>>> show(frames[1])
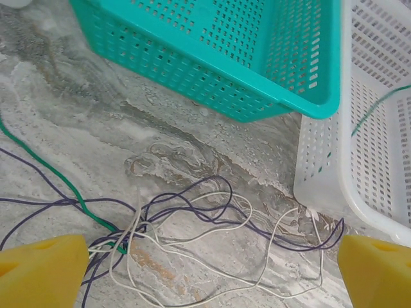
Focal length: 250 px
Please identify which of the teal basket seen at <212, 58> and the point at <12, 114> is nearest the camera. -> Looking at the teal basket seen at <212, 58> and the point at <12, 114>, what sits nearer the lens is the teal basket seen at <212, 58>.
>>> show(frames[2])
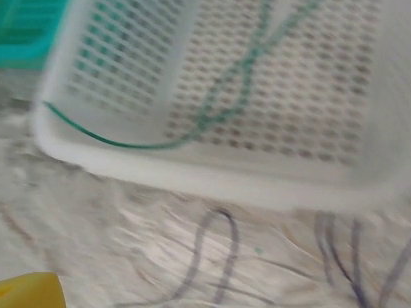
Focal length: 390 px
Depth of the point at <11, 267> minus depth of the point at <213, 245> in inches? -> In this image, the point at <11, 267> is behind the point at <213, 245> by roughly 3.3 inches.
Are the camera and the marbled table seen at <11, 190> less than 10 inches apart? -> No.
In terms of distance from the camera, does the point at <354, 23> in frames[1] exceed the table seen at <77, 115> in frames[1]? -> Yes.
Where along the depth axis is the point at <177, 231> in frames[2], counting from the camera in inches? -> The point at <177, 231> in frames[2] lies at roughly 13.3 inches from the camera.
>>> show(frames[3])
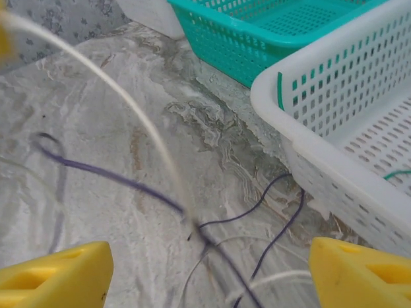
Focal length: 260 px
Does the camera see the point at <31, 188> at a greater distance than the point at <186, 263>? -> Yes.
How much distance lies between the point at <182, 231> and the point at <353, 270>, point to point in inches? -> The distance separating the point at <182, 231> and the point at <353, 270> is roughly 6.9 inches.
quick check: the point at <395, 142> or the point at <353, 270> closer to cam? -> Checking the point at <395, 142> against the point at <353, 270>, the one with less depth is the point at <353, 270>.
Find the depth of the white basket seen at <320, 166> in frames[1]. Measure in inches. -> From where the picture was taken, the white basket seen at <320, 166> in frames[1] is about 9.3 inches away.
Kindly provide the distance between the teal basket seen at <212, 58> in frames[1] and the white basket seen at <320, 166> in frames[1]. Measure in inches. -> Going straight from the teal basket seen at <212, 58> in frames[1] to the white basket seen at <320, 166> in frames[1] covers 5.6 inches.
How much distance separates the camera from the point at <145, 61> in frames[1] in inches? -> The distance between the lens and the point at <145, 61> in frames[1] is 9.0 inches.
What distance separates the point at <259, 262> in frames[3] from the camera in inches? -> Relative to the camera, the point at <259, 262> in frames[3] sits at a depth of 8.0 inches.
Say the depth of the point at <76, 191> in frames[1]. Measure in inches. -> The estimated depth of the point at <76, 191> in frames[1] from the camera is 7.8 inches.
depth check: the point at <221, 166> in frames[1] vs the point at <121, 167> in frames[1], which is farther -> Of the point at <221, 166> in frames[1] and the point at <121, 167> in frames[1], the more distant from the viewpoint is the point at <221, 166> in frames[1].
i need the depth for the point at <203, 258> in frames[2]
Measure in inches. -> The distance from the camera to the point at <203, 258> in frames[2] comes out to 12.7 inches.
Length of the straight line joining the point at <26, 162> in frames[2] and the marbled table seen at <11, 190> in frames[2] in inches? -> The distance from the point at <26, 162> in frames[2] to the marbled table seen at <11, 190> in frames[2] is 1.3 inches.
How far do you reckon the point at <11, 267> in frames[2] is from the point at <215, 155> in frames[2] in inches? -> The distance of the point at <11, 267> in frames[2] from the point at <215, 155> in frames[2] is about 9.2 inches.
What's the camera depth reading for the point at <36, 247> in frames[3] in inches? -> The camera depth at the point at <36, 247> in frames[3] is 9.2 inches.
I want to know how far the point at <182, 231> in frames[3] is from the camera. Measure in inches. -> The distance from the camera to the point at <182, 231> in frames[3] is 9.0 inches.
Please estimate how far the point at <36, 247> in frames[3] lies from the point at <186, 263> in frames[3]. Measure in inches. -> The segment joining the point at <36, 247> in frames[3] and the point at <186, 263> in frames[3] has a length of 5.6 inches.
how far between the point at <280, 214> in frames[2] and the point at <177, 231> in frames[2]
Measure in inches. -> The straight-line distance between the point at <280, 214> in frames[2] and the point at <177, 231> in frames[2] is 3.6 inches.
